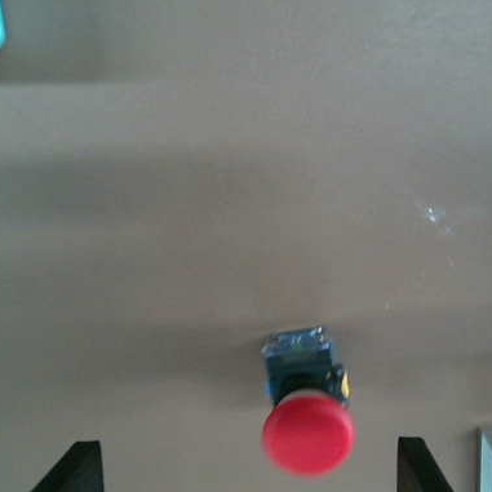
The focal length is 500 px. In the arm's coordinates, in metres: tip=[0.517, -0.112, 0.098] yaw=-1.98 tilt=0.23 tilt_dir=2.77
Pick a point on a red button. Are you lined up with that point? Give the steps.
Red button: pixel (306, 407)
Going straight down, the gripper lands at: (262, 312)
Gap right in the image ≈ 0.020 m
Gap up in the image ≈ -0.012 m
Image right, in the arm's axes = (cos(yaw), sin(yaw)) = (cos(-1.98), sin(-1.98)) = (-0.398, -0.917)
Image up, in the arm's axes = (-sin(yaw), cos(yaw)) = (0.917, -0.398)
Move = gap right × image right + gap up × image up = 0.020 × (-0.398, -0.917) + (-0.012) × (0.917, -0.398) = (-0.019, -0.014) m
New position = tip + move = (0.517, -0.112) + (-0.019, -0.014) = (0.498, -0.126) m
Distance to move = √((-0.019)² + (-0.014)²) = 0.024 m
Lined up (within 0.02 m)? 0.024 ≥ 0.02, so no
